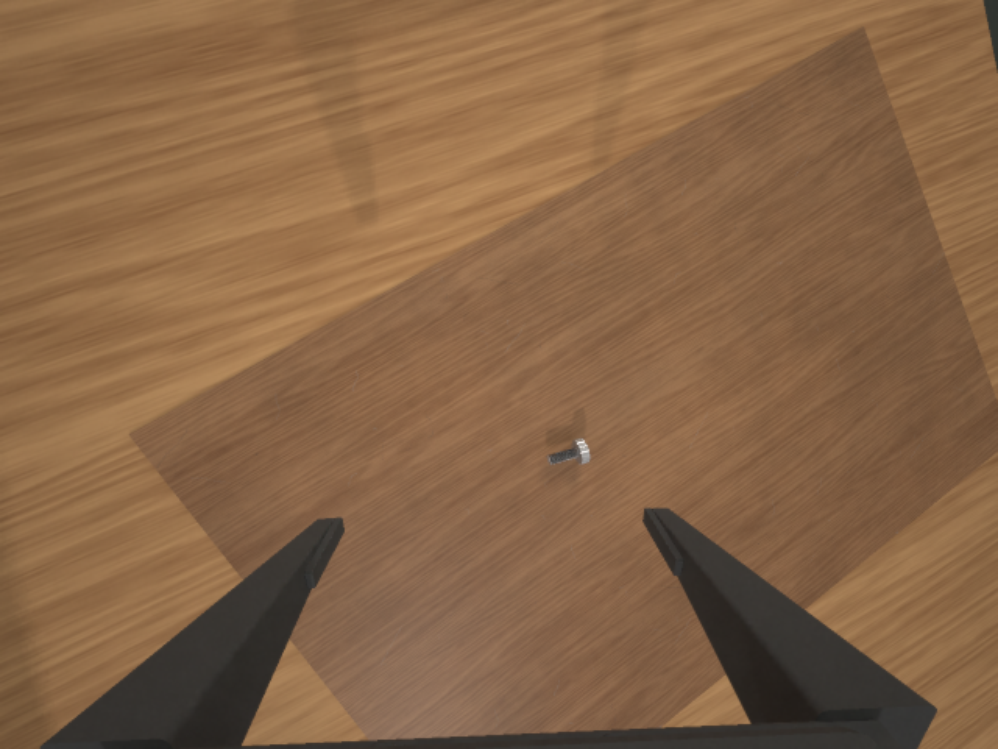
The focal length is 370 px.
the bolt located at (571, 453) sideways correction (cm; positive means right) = 4.5
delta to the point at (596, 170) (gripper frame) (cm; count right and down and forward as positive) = (6.1, -13.1, 13.3)
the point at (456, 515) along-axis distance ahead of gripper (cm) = 7.1
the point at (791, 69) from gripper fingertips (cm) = 32.2
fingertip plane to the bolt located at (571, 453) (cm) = 8.1
